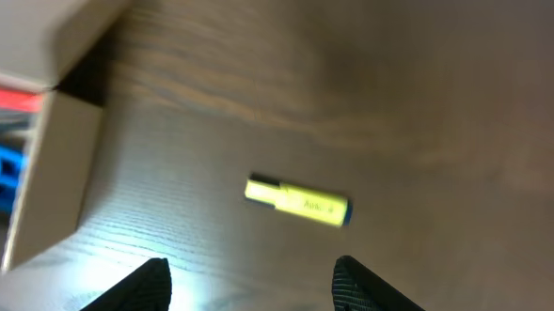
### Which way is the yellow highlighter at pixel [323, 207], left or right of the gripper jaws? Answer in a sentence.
The lateral correction needed for the yellow highlighter at pixel [323, 207] is to the right.

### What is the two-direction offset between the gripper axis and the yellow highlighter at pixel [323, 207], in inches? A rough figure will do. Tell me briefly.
Move the gripper 3in to the right and 4in down.

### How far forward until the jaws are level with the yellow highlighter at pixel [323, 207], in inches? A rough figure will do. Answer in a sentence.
Measured along the approach axis, the fingertips are short of the yellow highlighter at pixel [323, 207] by 8in.

